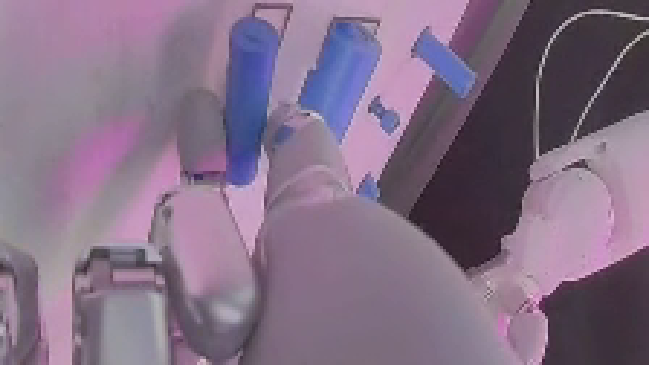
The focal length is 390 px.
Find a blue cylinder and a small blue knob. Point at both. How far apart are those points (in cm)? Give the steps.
Blue cylinder: at (349, 53), depth ≈ 14.0 cm
Small blue knob: at (456, 73), depth ≈ 22.6 cm
Offset in the image plane ≈ 9.0 cm
Depth offset = 22.6 − 14.0 = 8.6 cm
Distance = √(offset in the image plane² + depth offset²) = √(9.0² + 8.6²) = 12.4 cm
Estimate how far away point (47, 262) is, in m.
0.122
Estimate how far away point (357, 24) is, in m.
0.147
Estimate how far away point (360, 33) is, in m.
0.144
